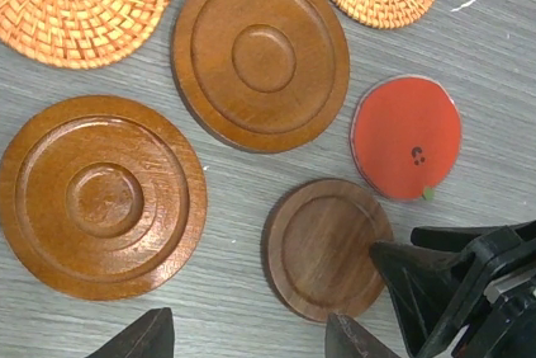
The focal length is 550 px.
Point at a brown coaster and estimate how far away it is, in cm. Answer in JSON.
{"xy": [259, 41], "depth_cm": 32.0}
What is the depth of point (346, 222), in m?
0.345
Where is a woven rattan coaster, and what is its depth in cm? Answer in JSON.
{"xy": [69, 0], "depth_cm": 28.7}
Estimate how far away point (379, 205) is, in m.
0.351
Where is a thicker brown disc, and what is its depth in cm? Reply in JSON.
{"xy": [326, 222], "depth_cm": 34.0}
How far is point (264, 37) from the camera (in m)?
0.321
